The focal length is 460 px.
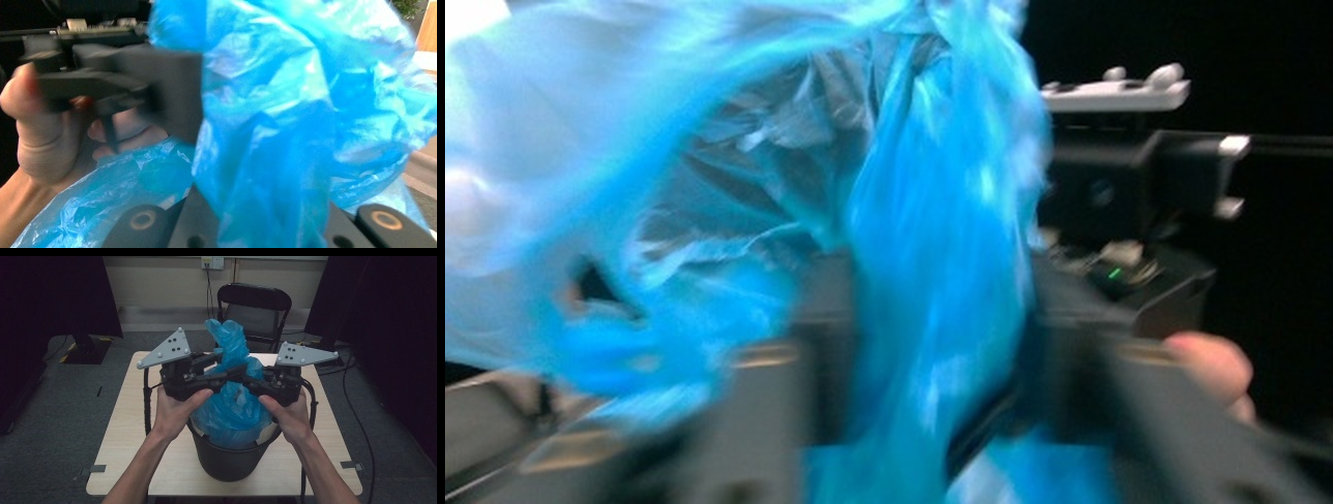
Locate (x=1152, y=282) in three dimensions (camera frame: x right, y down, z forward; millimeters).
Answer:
(76, 9, 131)

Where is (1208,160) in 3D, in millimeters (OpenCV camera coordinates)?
(85, -24, 120)

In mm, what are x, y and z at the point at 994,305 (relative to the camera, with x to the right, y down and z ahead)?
(19, 9, 81)

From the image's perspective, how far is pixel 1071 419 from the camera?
0.072 meters

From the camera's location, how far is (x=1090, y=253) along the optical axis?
0.473 ft

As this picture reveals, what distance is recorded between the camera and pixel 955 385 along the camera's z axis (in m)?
0.082

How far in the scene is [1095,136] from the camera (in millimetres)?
138

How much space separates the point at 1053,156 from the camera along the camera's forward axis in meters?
0.138

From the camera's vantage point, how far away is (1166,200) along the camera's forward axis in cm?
13.0

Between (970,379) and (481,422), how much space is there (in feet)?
4.357

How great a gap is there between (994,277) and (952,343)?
0.014 meters

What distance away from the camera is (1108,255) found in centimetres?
14.0

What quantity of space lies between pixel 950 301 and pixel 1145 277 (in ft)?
0.268

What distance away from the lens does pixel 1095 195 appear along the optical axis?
5.29 inches

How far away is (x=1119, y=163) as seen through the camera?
126 mm
